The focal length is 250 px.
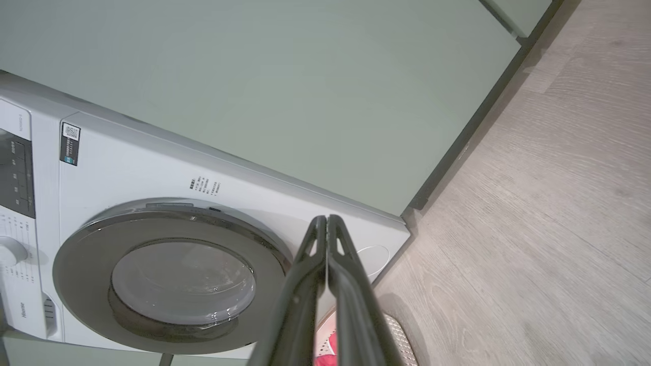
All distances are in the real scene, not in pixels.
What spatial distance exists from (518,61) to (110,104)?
2.465 ft

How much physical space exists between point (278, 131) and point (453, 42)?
1.160 feet

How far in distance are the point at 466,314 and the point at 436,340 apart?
0.304 ft

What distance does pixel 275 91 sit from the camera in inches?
16.40

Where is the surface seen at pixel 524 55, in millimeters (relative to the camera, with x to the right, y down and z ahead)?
(409, -308, 497)

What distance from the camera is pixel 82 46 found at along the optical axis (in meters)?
0.327

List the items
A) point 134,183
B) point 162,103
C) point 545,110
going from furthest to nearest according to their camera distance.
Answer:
point 545,110, point 134,183, point 162,103

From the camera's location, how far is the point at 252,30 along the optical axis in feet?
1.200

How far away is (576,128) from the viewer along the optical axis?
0.422 meters

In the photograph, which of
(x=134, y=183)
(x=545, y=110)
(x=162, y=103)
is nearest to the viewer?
(x=162, y=103)

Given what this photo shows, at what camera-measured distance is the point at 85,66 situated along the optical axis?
34.0 centimetres

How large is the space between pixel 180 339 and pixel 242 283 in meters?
0.218

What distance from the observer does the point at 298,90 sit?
424 millimetres

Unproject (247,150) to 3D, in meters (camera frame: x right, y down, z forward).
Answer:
(-0.146, -0.098, 0.458)

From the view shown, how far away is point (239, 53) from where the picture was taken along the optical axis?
0.377 meters

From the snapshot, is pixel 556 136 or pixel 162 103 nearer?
pixel 162 103

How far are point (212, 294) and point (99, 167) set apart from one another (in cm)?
41.1

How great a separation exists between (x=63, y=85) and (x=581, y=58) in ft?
2.895

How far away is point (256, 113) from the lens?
42.8cm

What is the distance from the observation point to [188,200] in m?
0.465

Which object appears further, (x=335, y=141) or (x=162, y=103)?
(x=335, y=141)

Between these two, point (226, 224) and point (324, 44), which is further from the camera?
point (226, 224)

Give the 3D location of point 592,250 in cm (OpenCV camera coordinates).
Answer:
(39.8, 7.0, 35.6)
